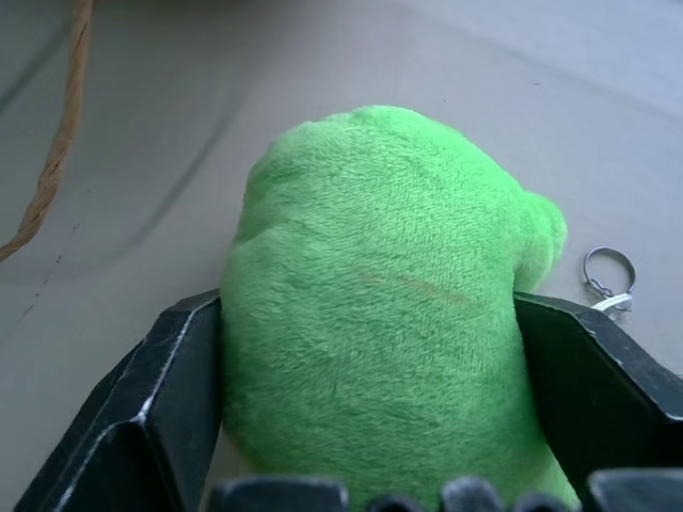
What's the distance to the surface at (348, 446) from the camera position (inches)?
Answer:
2.8 inches
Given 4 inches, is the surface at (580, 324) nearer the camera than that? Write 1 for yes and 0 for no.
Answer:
1
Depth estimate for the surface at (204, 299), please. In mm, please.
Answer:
84 millimeters
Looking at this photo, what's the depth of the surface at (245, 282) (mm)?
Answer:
82 millimeters
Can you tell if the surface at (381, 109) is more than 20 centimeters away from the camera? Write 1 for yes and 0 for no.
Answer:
0
